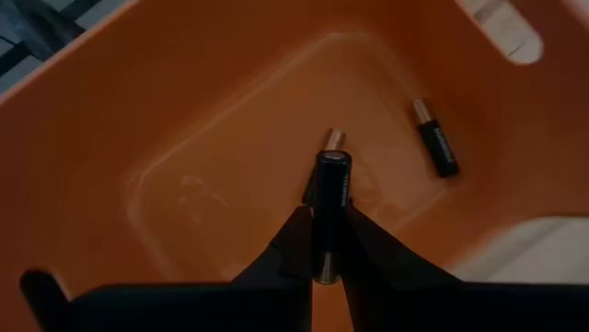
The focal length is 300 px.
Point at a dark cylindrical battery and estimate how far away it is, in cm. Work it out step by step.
Pixel: (334, 160)
Edges: (324, 283), (334, 151)
Apparent span = √((334 − 324)² + (283 − 151)²) = 132 px
Real span ≈ 4.0 cm
Depth = focal length × real span ÷ apparent span = 300 × 4.0 ÷ 132 = 9.1 cm
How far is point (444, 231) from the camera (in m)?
0.158
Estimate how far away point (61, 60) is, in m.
0.096
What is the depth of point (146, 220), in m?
0.163
